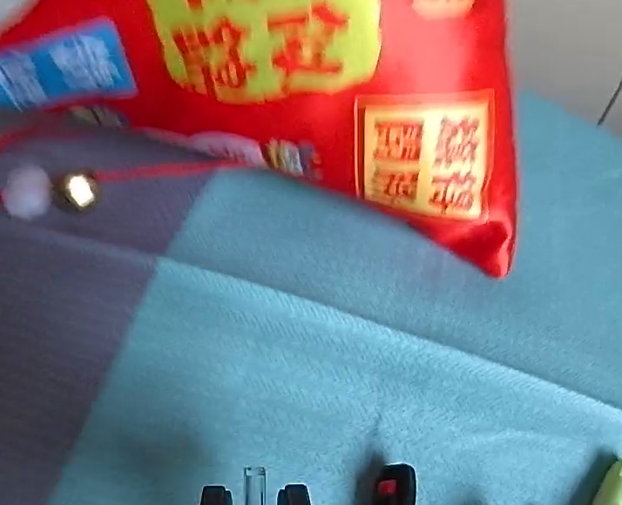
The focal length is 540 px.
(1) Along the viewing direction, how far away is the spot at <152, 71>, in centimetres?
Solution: The depth is 14.5 centimetres.
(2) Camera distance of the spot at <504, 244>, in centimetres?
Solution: 18.9 centimetres from the camera.
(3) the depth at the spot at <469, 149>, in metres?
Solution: Its depth is about 0.163 metres.
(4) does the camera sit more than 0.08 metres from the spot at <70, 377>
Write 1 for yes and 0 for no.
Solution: 1
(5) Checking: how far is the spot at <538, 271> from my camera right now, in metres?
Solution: 0.205 metres.
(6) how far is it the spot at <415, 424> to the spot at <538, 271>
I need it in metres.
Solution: Estimated: 0.087 metres.
